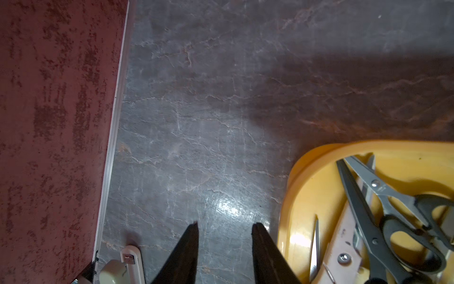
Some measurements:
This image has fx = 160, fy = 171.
end effector to the black scissors @ (383, 258) axial (cm) = 1.2
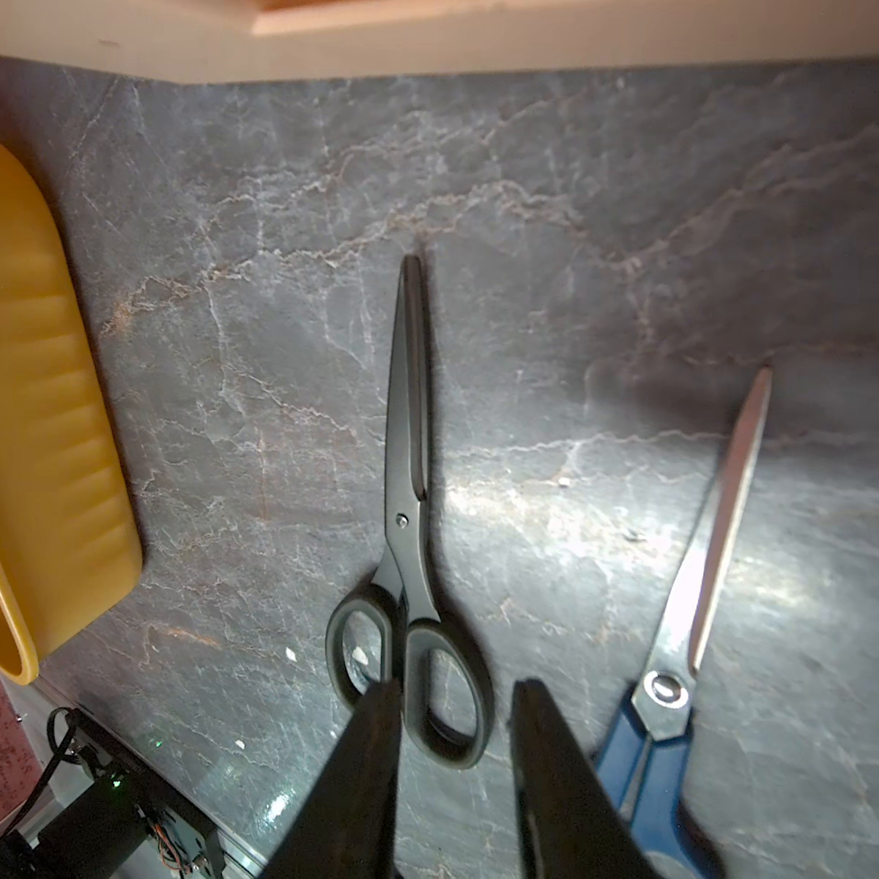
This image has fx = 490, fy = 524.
end effector to the black-handled scissors @ (391, 599) axial (cm) = 7.0
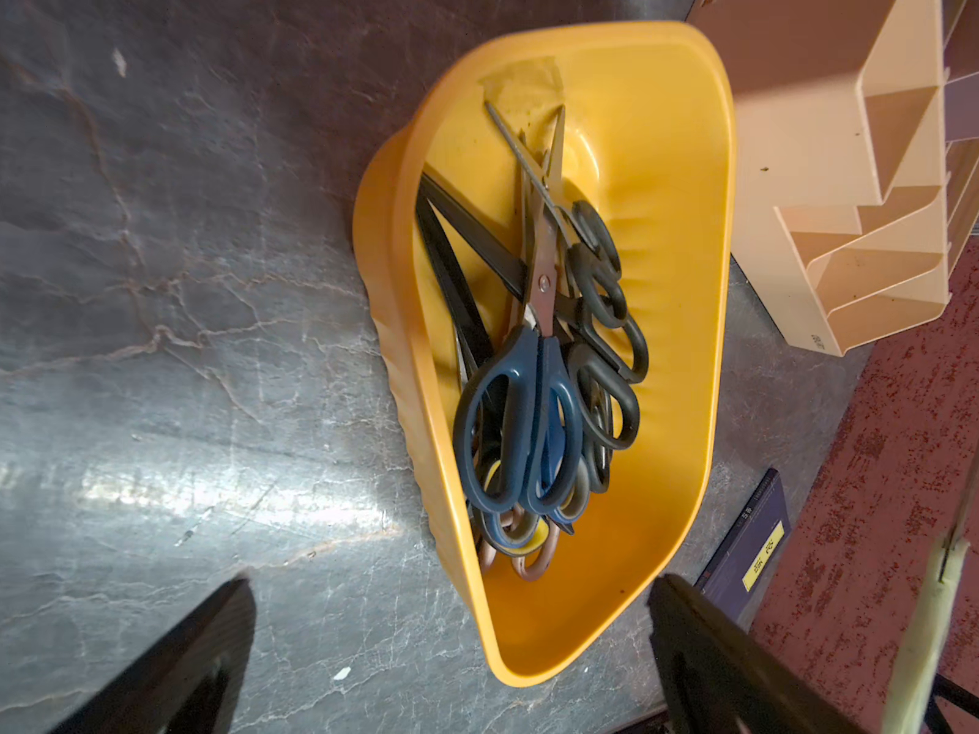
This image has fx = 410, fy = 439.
end effector to the black scissor handle @ (588, 368) axial (cm) = 11.4
